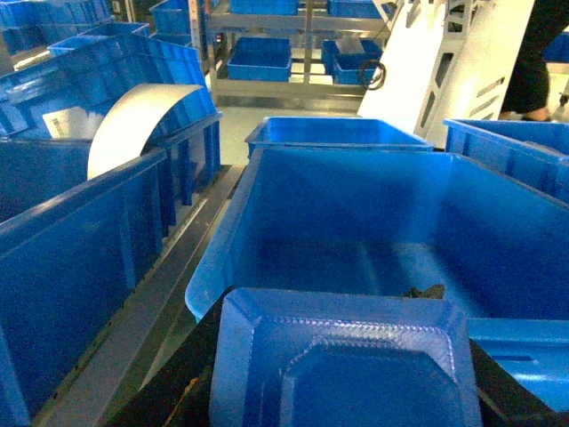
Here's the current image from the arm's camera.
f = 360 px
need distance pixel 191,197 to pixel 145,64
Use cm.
25.7 cm
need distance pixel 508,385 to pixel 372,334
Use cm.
2.6 cm
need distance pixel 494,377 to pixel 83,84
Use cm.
63.9 cm
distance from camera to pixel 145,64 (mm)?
579 mm
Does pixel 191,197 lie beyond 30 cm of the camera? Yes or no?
yes
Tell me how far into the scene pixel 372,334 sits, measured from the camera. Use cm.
6.1 cm
